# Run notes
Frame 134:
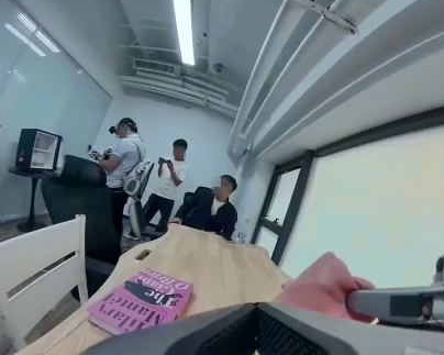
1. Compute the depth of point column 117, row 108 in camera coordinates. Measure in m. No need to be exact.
roughly 3.48 m
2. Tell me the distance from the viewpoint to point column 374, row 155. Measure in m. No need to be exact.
roughly 0.82 m
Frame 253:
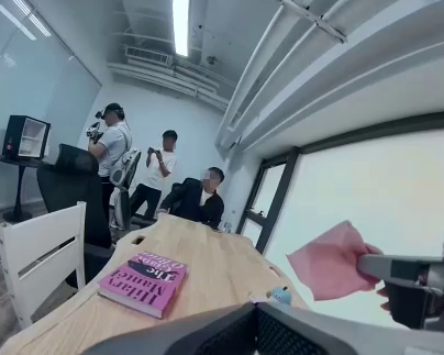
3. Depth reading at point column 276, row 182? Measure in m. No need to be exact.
roughly 2.01 m
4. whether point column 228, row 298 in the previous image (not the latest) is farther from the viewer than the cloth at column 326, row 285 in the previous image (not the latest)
yes
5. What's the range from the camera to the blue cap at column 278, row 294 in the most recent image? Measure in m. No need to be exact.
roughly 0.17 m
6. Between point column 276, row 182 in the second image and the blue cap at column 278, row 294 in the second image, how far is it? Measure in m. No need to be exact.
roughly 1.94 m
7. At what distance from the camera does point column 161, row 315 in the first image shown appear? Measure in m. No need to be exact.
roughly 0.26 m
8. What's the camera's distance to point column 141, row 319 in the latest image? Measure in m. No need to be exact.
roughly 0.25 m
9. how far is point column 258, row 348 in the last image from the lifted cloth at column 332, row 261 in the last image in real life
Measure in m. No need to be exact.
roughly 0.15 m
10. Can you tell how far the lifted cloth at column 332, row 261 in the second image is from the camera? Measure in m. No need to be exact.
roughly 0.16 m
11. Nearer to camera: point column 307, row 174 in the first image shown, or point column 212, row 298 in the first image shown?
point column 212, row 298 in the first image shown
